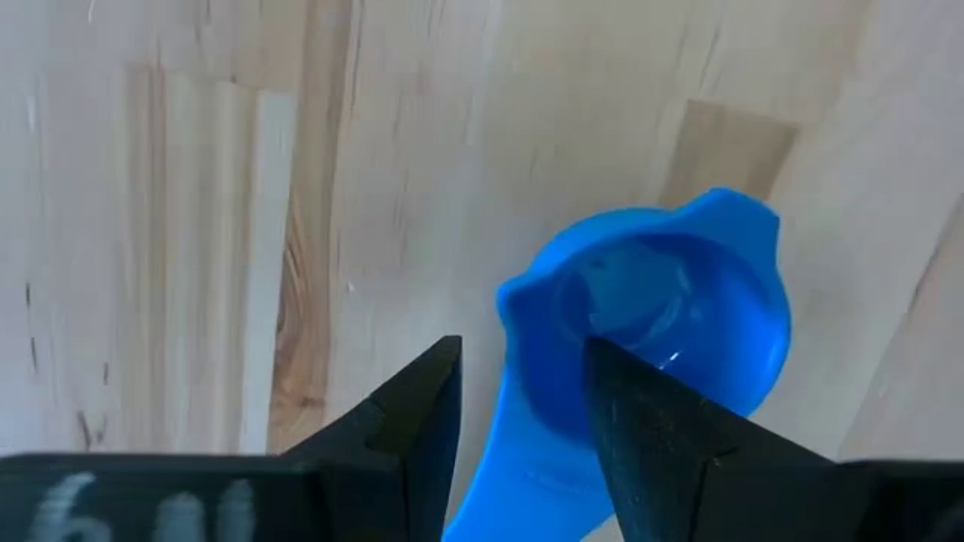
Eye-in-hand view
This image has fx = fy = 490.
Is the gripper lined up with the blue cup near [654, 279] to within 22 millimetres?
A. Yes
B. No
B
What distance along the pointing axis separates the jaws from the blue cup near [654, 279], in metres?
0.015 metres.
